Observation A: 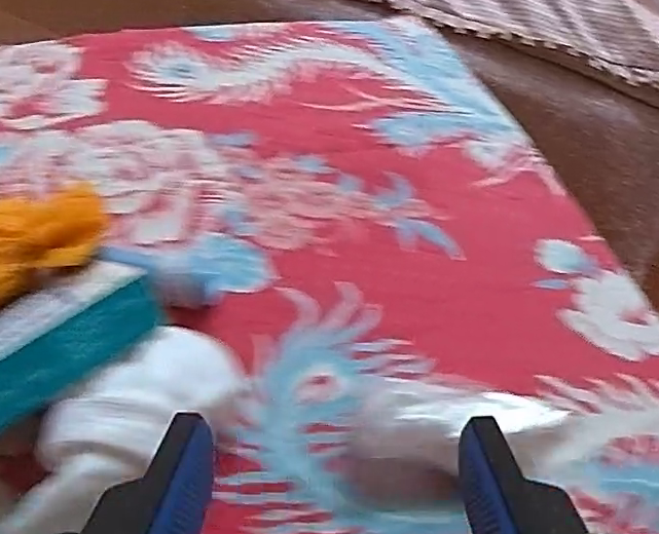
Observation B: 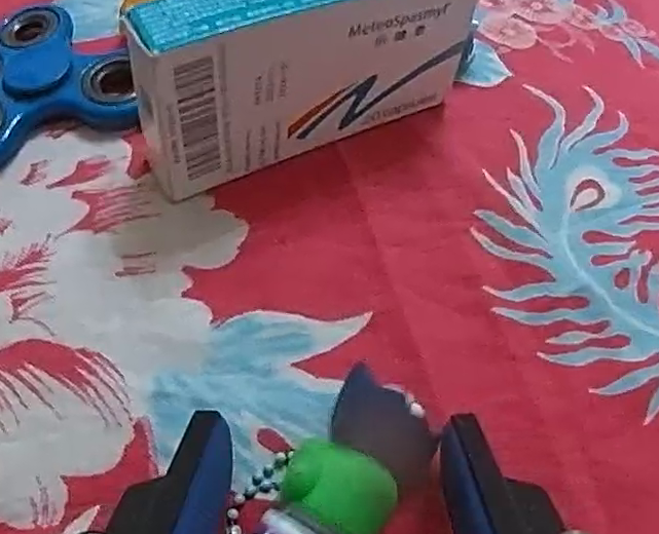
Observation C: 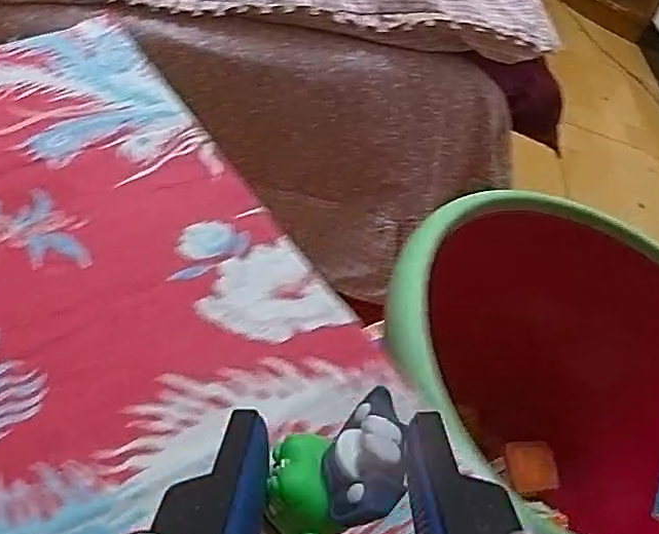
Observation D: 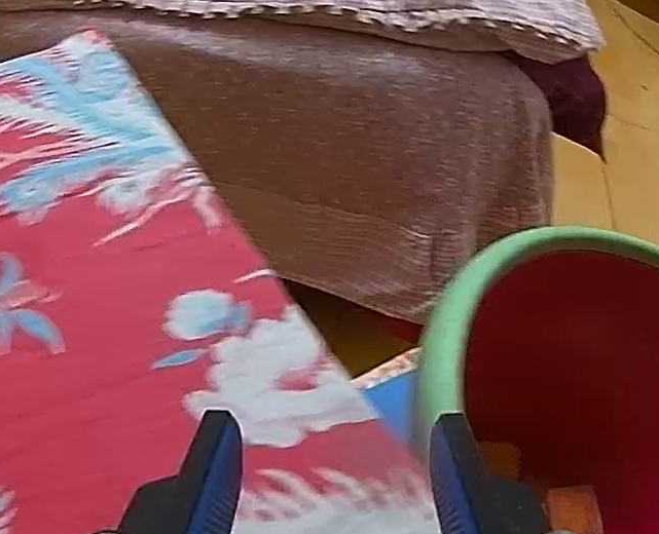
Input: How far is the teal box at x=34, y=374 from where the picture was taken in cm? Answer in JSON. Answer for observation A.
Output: {"estimate_cm": 16.2}
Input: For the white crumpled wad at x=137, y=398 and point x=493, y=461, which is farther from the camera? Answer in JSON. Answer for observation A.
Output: {"estimate": "white crumpled wad at x=137, y=398"}
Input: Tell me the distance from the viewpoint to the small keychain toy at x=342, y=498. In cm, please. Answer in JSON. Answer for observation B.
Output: {"estimate_cm": 10.5}
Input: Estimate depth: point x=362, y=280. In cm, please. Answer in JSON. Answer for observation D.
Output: {"estimate_cm": 72.7}
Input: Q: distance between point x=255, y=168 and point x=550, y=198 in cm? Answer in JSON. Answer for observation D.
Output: {"estimate_cm": 33.7}
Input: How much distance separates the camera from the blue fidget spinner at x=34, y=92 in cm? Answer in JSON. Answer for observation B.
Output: {"estimate_cm": 16.2}
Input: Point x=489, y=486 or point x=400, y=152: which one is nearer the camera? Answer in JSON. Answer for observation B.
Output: {"estimate": "point x=489, y=486"}
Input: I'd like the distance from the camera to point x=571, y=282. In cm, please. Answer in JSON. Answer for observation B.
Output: {"estimate_cm": 15.7}
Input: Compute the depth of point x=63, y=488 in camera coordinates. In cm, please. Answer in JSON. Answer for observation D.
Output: {"estimate_cm": 18.5}
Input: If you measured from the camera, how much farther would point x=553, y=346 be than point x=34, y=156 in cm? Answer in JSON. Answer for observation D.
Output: {"estimate_cm": 9.9}
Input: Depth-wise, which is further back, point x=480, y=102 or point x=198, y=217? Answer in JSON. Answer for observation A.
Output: {"estimate": "point x=480, y=102"}
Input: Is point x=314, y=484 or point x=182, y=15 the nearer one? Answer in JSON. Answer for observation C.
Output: {"estimate": "point x=314, y=484"}
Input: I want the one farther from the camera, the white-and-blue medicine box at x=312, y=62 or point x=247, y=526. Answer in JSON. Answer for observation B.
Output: {"estimate": "white-and-blue medicine box at x=312, y=62"}
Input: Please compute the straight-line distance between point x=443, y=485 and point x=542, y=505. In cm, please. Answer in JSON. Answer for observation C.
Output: {"estimate_cm": 44.1}
